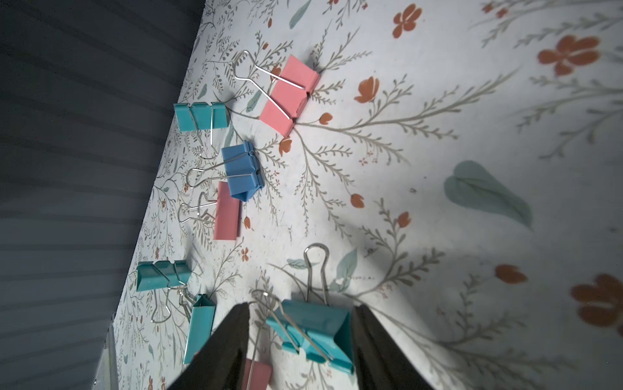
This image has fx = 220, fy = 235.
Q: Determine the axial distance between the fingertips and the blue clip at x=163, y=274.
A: Roughly 4.4 inches.
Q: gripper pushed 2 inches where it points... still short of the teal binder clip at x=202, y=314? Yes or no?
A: yes
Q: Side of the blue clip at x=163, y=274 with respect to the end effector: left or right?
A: Left, I think.
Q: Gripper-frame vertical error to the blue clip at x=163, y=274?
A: The up/down offset of the blue clip at x=163, y=274 from the tool axis, in the gripper's own frame, is 3.7 inches down.
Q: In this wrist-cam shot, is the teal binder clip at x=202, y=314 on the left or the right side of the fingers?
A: I'd say left.
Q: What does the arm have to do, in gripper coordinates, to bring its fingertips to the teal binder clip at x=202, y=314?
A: The gripper should go 3.7 inches to the left, 4.0 inches down and 2.9 inches forward.
